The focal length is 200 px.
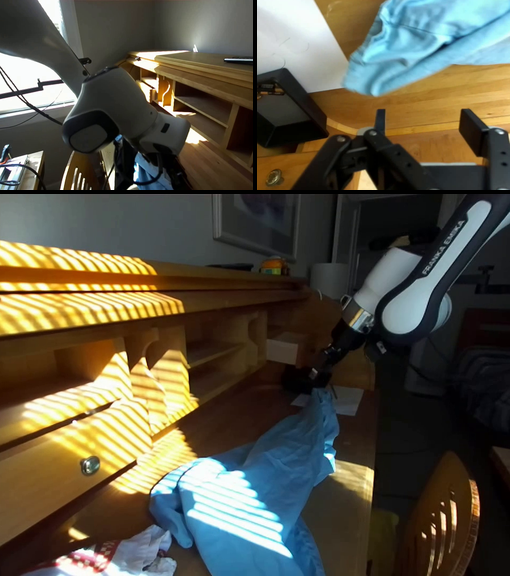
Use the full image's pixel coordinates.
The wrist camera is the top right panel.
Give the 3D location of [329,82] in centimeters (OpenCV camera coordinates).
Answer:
(-10.2, -2.4, 37.8)

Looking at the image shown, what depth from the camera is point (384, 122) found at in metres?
0.14

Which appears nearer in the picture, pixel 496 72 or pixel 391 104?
pixel 496 72

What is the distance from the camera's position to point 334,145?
0.357ft

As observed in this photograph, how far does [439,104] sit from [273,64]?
0.33m

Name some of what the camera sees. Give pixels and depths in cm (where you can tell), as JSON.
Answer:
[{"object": "white paper", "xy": [303, 37], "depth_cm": 30.1}, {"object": "cloth", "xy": [408, 48]}, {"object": "black tray", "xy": [306, 100], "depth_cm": 39.1}]

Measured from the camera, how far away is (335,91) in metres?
0.40

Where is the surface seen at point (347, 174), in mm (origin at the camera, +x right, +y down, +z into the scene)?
(-21, 46, 115)

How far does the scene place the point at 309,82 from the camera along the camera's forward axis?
1.246 ft

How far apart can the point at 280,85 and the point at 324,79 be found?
0.07m

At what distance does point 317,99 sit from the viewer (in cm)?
42.2

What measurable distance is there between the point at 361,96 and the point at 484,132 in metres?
0.31

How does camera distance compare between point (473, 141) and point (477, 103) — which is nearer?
point (473, 141)

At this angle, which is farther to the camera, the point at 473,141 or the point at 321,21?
the point at 321,21

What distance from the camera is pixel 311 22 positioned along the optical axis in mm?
280

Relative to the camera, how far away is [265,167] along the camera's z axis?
280 millimetres

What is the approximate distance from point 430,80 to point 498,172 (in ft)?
0.97

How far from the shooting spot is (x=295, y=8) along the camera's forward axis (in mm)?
264
